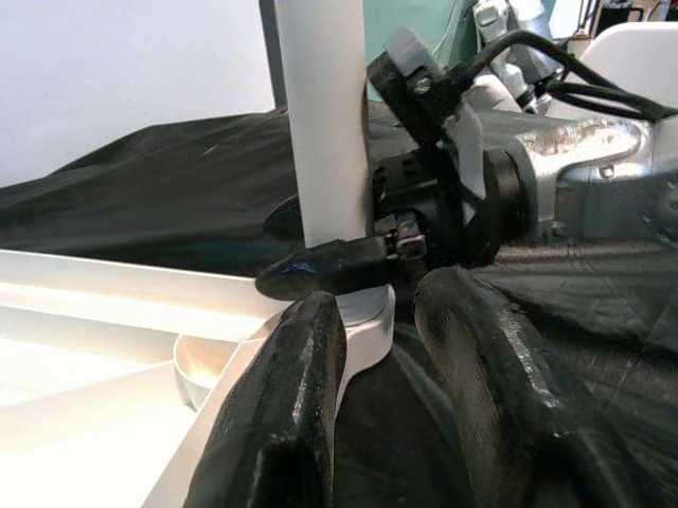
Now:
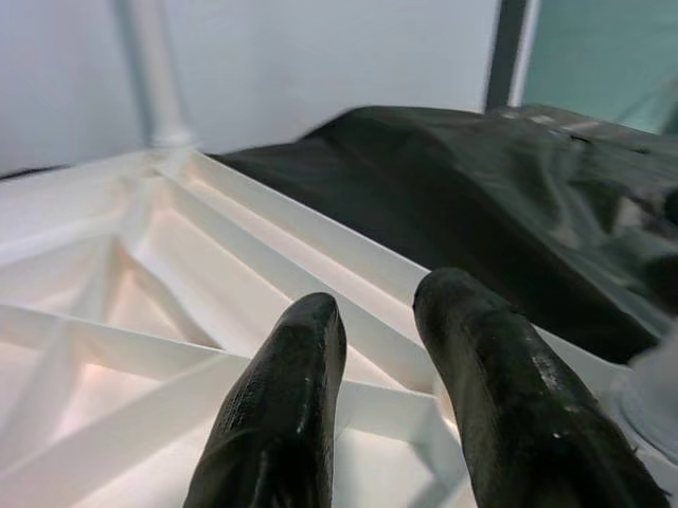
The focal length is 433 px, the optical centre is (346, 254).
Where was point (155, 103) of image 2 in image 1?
out of view
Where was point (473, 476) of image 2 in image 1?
on the gripper
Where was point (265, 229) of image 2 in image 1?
[10, 299]
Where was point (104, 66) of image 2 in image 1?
out of view
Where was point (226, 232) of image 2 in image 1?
out of view
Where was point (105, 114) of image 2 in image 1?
out of view
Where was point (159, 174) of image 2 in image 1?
out of view
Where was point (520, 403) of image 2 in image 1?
on the gripper
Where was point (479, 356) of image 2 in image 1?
on the gripper
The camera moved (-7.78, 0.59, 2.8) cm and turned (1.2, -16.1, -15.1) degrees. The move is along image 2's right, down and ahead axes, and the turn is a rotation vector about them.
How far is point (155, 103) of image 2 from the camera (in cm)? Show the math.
Same point in image 1: out of view, so can't triangulate
Estimated depth ~ 39.5 cm
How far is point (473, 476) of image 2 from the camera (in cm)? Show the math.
Same point in image 1: it moves with the camera, so can't triangulate
Estimated depth ~ 7.1 cm
